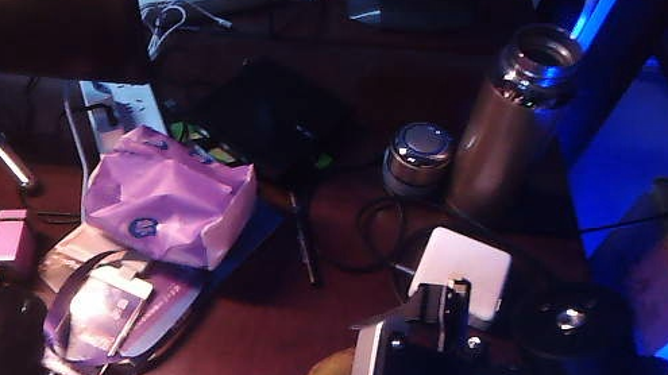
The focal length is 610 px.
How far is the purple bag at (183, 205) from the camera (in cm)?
56.0
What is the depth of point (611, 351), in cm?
32.2
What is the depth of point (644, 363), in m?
0.330
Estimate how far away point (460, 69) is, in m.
0.791
